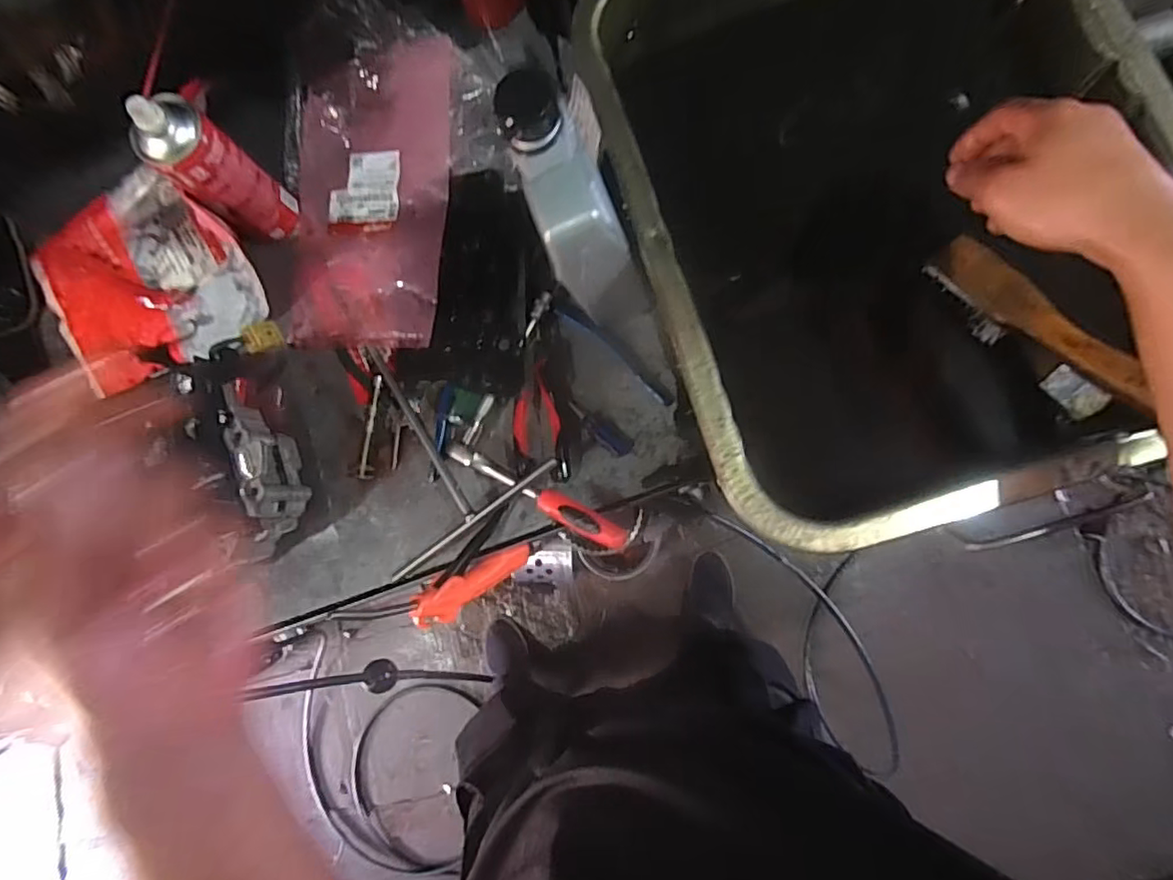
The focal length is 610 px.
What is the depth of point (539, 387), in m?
0.57
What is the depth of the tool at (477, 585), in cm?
56.7
